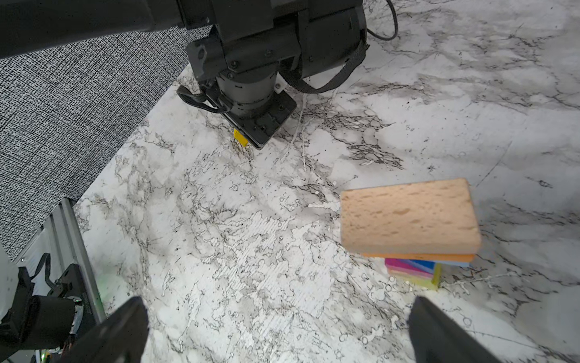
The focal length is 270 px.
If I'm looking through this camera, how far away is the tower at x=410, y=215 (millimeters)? Estimated at 131mm.
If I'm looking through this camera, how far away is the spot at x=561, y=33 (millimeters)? Estimated at 279mm.
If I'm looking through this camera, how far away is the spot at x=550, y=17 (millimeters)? Estimated at 290mm.
